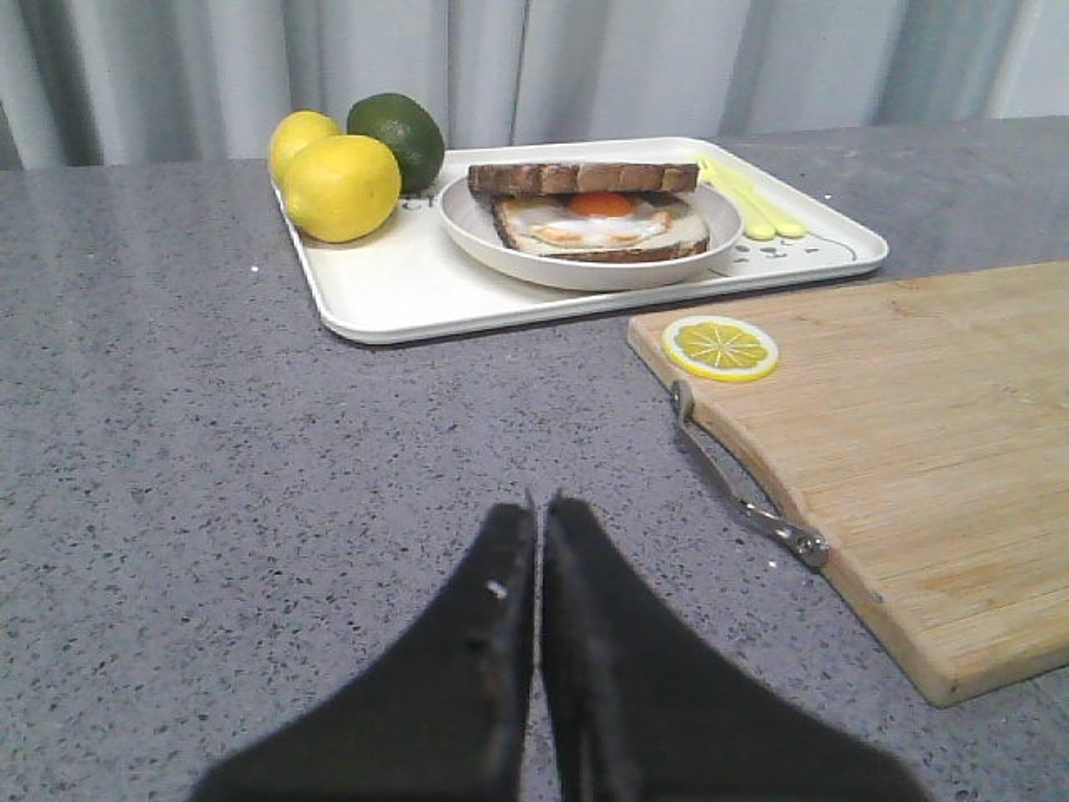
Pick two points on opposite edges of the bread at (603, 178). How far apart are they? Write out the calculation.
True size: about 15.1 cm
Edge pixels: (468, 178), (697, 178)
Apparent size = 697 - 468 = 229 px
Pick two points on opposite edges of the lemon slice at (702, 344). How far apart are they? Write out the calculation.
True size: about 5.7 cm
Edge pixels: (662, 336), (776, 359)
Apparent size = sqrt((776 - 662)^2 + (359 - 336)^2) = 116 px
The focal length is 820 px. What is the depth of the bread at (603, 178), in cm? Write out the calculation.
Depth = focal length * true size / apparent size = 820 * 15.1 / 229 = 54.1 cm
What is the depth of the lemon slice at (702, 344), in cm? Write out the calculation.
Depth = focal length * true size / apparent size = 820 * 5.7 / 116 = 40.3 cm
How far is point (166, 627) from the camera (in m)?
0.277
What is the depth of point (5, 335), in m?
0.426
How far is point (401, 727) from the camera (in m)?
0.066
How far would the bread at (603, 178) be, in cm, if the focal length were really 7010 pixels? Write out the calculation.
Depth = focal length * true size / apparent size = 7010 * 15.1 / 229 = 462.2 cm
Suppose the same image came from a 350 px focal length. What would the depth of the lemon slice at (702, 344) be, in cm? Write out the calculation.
Depth = focal length * true size / apparent size = 350 * 5.7 / 116 = 17.2 cm
